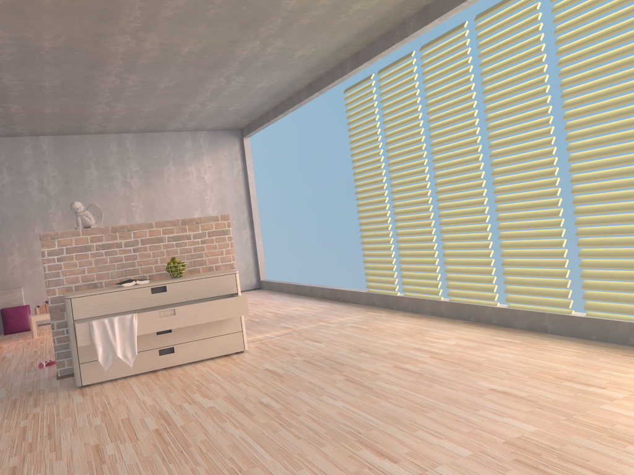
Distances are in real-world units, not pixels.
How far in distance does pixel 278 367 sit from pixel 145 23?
261 centimetres

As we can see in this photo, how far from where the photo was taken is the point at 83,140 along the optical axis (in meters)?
7.44

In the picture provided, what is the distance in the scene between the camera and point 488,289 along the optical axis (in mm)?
4062

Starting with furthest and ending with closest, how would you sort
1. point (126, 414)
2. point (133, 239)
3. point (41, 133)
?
point (41, 133) → point (133, 239) → point (126, 414)

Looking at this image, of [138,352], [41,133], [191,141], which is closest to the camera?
[138,352]

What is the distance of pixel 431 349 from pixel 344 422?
49.6 inches

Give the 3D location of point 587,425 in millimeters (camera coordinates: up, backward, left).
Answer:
(-719, -2093, -1030)

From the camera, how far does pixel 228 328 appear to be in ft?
13.2

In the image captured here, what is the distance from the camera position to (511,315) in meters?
3.85

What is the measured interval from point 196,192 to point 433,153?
4.57m

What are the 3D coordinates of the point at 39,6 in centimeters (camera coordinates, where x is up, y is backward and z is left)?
(147, -349, 176)

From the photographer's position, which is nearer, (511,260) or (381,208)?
(511,260)

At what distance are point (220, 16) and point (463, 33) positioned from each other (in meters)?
1.77

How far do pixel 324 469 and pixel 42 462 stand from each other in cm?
129

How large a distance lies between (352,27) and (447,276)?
2196 millimetres

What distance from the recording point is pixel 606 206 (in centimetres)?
315

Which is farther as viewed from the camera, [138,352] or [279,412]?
[138,352]

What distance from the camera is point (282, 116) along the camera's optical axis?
7.12 metres

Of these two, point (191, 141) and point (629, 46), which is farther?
point (191, 141)

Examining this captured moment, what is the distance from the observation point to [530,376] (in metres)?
2.76

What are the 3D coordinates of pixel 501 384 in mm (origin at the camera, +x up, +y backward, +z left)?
(-720, -2689, -902)

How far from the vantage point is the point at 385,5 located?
163 inches

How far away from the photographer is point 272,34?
177 inches
